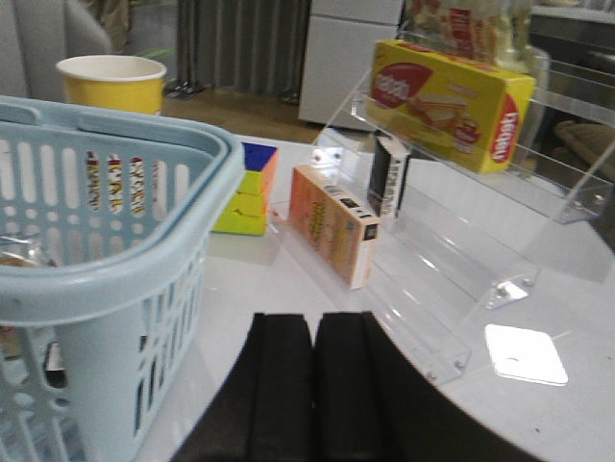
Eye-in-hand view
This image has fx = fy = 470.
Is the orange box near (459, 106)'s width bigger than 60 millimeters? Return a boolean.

true

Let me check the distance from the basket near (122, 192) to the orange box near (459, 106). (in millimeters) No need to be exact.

319 millimeters

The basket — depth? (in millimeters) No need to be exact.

400 millimeters

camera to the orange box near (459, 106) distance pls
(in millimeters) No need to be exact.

456 millimeters

